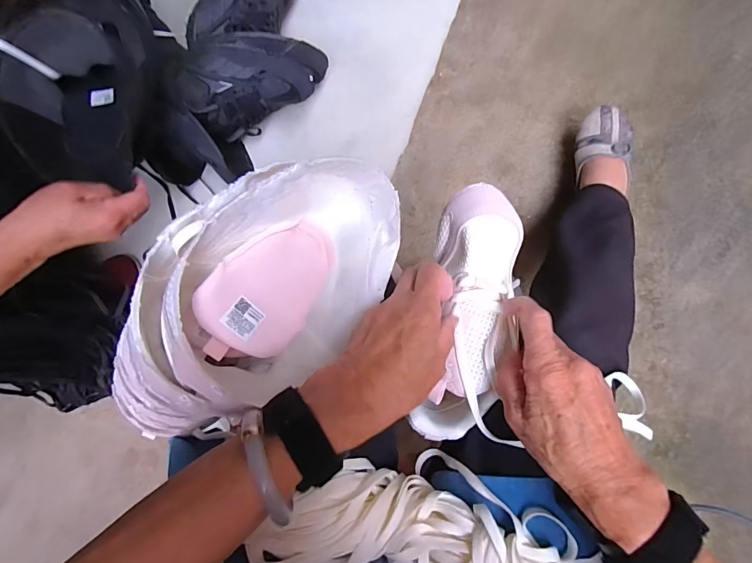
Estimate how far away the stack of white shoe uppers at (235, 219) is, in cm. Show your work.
Endpoints: (111, 385), (399, 206)
Physical size: about 27.1 cm
Size in the image = sqrt((399 - 111)^2 + (385 - 206)^2) = 339 px
Focal length: about 390 px
Distance from the camera = focal length * physical size / size in the image = 390 * 27.1 / 339 = 31.2 cm
